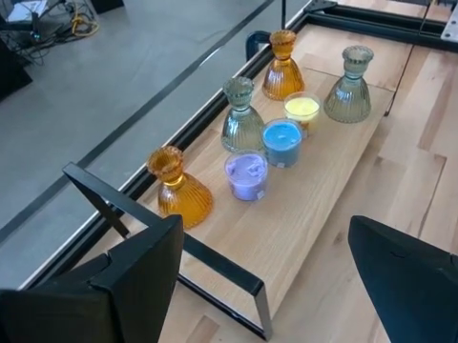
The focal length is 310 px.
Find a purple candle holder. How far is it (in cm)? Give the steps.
Location: (246, 167)
Endpoints: (246, 151), (246, 200)
Span in pixels = 200 - 151 = 49 px
Physical span ≈ 6.2 cm
Depth = focal length * physical span / span in pixels = 310 * 6.2 / 49 = 39.2 cm
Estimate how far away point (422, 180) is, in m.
0.43
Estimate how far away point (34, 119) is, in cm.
201.3
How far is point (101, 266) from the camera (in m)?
0.07
